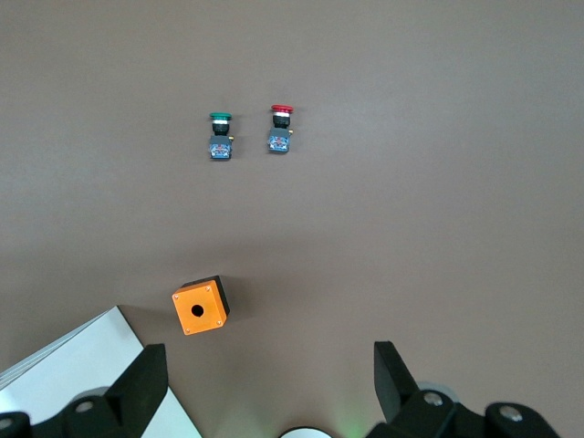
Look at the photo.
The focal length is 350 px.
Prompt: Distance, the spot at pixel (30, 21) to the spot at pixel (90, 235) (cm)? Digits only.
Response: 39

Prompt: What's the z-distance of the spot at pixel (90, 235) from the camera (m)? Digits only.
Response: 0.67

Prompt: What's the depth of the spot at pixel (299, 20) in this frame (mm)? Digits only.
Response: 604

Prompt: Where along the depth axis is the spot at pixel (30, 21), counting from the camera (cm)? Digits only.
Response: 62

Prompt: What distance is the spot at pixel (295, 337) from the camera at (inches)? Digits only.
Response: 27

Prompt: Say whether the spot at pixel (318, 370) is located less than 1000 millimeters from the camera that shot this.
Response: yes

